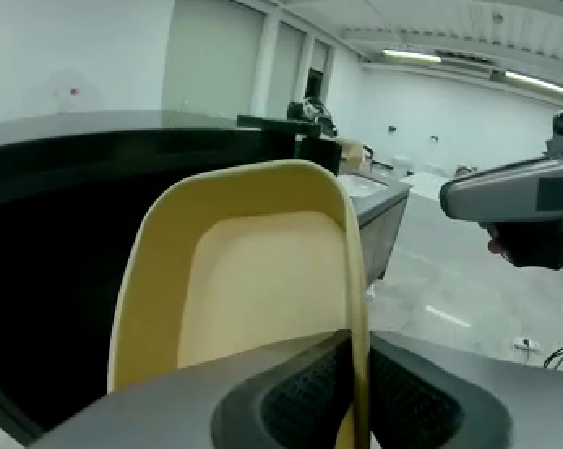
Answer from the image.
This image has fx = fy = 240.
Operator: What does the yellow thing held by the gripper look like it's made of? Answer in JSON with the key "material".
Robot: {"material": "plastic"}
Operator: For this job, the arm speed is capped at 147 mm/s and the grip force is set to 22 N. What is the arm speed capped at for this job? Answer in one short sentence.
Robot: The arm speed is capped at 147 mm/s.
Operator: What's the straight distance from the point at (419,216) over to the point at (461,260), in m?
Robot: 0.67m
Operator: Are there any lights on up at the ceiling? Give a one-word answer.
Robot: Yes
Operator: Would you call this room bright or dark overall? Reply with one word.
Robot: Bright
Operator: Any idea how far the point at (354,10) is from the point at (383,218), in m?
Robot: 3.88m
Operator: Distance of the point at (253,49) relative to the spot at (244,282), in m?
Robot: 4.48m
